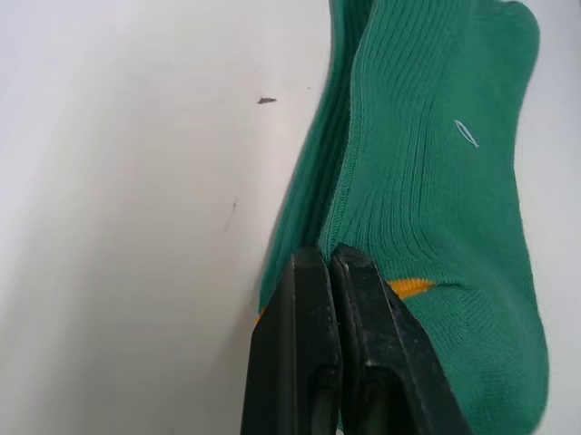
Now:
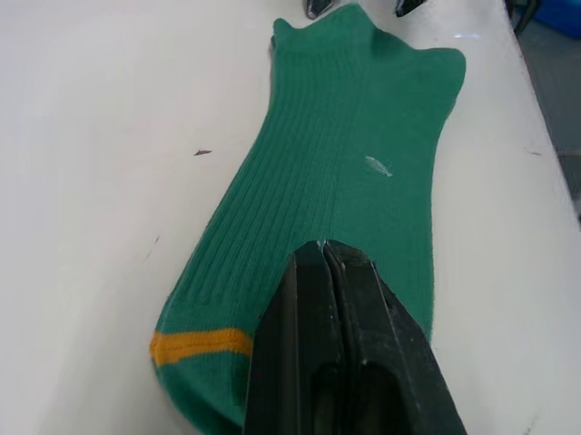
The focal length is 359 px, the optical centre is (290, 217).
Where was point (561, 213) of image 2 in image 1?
out of view
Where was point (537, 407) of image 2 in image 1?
out of view
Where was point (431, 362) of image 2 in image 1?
on the gripper
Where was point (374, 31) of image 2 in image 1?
out of view
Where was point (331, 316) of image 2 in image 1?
on the gripper
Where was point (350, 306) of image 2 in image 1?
on the gripper
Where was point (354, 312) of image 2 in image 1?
on the gripper
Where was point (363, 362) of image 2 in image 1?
on the gripper
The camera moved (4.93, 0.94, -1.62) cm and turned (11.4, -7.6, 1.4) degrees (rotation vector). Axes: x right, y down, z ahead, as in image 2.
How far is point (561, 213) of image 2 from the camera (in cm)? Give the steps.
Same point in image 1: out of view, so can't triangulate
Depth ≈ 15.0 cm
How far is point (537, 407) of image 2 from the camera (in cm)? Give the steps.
Same point in image 1: out of view, so can't triangulate
Depth ≈ 10.7 cm
